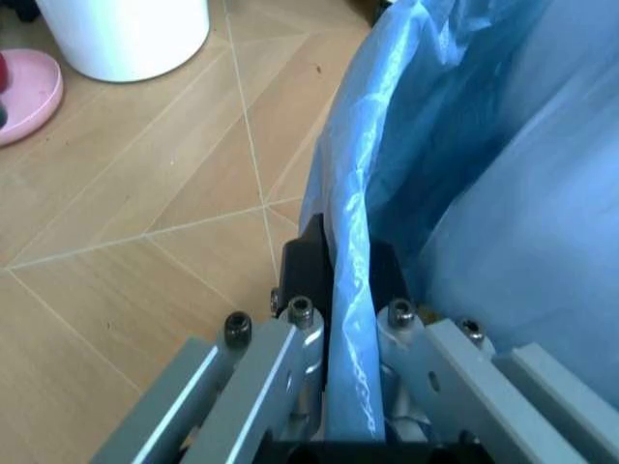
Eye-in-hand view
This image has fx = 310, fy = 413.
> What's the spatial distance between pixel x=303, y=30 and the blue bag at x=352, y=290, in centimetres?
84.9 cm
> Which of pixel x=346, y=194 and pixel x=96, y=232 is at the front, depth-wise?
Pixel x=346, y=194
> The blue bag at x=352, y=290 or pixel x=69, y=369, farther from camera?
Pixel x=69, y=369
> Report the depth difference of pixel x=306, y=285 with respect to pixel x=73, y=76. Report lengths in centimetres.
-59.5 cm
